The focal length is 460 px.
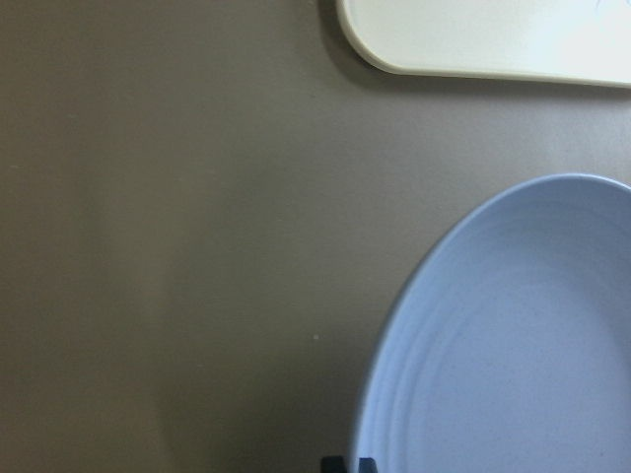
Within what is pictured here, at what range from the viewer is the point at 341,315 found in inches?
9.19

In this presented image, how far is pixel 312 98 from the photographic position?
0.785ft

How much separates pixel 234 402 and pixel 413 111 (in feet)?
0.60

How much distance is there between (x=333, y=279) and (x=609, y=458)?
0.15 m

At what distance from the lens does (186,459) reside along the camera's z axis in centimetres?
19.7

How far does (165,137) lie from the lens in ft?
0.68

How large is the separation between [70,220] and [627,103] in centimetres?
38.1

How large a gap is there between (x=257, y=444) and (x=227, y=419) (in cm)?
2.0

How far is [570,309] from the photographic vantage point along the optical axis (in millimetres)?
200

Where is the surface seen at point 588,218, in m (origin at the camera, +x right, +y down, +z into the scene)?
(0.116, -0.009, 0.194)

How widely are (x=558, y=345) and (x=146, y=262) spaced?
182 mm

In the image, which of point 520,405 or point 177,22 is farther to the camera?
point 177,22

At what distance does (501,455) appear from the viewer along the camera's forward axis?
184 mm

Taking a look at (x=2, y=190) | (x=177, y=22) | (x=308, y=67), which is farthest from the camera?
(x=308, y=67)

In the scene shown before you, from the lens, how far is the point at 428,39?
270 mm

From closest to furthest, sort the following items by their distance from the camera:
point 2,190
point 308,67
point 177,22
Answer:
point 2,190 < point 177,22 < point 308,67

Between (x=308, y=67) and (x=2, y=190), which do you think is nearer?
(x=2, y=190)

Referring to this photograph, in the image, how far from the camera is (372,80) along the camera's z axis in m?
0.26

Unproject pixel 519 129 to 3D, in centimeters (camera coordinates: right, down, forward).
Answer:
(13.2, -7.1, 29.7)

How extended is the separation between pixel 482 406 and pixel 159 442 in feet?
0.44

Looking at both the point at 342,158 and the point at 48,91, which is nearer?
the point at 48,91

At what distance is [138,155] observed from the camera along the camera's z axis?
0.664 ft

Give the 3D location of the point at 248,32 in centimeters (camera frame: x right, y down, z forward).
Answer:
(-3.3, -10.3, 22.9)
